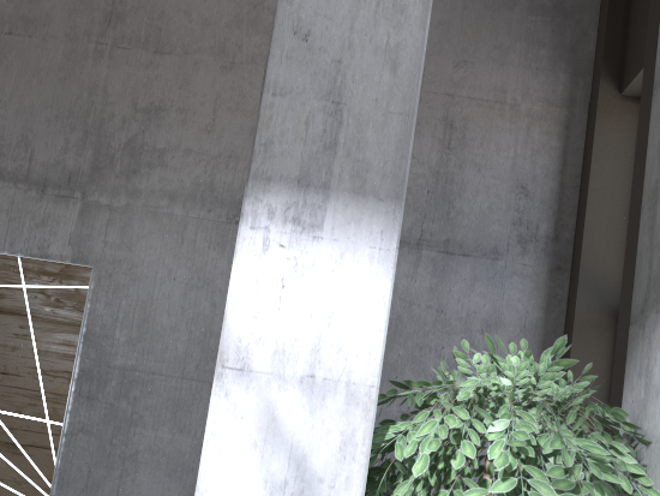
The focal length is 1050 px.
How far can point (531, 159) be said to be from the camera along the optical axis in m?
6.37

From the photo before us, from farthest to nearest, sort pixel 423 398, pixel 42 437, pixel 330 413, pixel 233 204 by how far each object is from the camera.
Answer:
pixel 233 204 > pixel 42 437 > pixel 423 398 > pixel 330 413

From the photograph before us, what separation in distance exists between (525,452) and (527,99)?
167 inches

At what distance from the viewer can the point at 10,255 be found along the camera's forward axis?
19.8 ft

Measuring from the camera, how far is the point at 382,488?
270cm

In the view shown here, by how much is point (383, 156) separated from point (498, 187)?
3.68 meters

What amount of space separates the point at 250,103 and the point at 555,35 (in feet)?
6.17

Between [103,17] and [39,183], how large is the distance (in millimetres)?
1108

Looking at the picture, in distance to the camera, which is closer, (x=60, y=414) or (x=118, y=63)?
(x=60, y=414)

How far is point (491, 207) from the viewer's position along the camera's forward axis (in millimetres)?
6285

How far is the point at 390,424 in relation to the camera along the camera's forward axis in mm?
2746

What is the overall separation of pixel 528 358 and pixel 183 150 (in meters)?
3.83

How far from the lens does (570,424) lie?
2.72 meters

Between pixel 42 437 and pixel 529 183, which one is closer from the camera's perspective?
pixel 42 437

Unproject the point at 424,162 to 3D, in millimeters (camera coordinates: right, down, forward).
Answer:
(551, -498, 6332)

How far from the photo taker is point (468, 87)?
6.46 metres

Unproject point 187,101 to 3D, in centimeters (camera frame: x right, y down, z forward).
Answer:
(-86, -88, 636)

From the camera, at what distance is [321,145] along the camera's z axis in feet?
8.96

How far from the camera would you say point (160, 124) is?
631cm

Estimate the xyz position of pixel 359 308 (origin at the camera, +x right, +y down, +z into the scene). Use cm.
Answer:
(7, 15, 263)

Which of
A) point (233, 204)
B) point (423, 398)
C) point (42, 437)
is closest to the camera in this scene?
point (423, 398)

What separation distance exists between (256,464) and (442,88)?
4.27 meters

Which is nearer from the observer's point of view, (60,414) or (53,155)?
(60,414)
